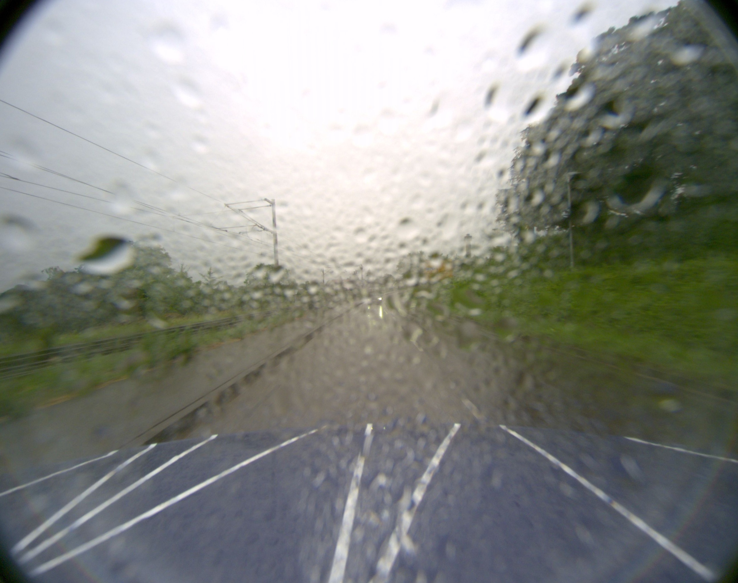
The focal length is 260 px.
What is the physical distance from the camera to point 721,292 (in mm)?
5384

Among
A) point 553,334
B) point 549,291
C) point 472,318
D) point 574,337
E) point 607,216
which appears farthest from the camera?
point 607,216

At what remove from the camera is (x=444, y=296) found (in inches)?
809

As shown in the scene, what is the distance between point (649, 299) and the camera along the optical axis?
19.5ft

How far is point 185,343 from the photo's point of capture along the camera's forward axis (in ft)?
18.7

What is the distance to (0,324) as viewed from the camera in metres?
27.5

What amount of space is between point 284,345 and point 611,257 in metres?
18.1

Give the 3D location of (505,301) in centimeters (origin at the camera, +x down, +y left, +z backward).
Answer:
(30, -594, -1138)

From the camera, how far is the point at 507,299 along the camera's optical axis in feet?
37.5

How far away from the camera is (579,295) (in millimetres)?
8663

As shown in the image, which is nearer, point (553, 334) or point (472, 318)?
point (553, 334)

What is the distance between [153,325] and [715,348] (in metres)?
23.7

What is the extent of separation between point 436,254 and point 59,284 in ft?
200

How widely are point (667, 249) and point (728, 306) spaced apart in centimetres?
804

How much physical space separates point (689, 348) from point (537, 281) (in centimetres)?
745

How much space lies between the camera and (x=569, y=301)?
8.18m

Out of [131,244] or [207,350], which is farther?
[131,244]

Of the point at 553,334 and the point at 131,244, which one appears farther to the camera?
the point at 131,244

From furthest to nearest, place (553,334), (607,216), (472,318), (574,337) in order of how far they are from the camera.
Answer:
(607,216)
(472,318)
(553,334)
(574,337)

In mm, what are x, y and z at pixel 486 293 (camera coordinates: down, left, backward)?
(-65, -7035, -15749)

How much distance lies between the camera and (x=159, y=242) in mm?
56539

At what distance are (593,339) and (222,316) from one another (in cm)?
2489

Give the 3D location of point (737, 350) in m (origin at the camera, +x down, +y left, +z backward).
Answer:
(0.90, -5.89, -4.15)
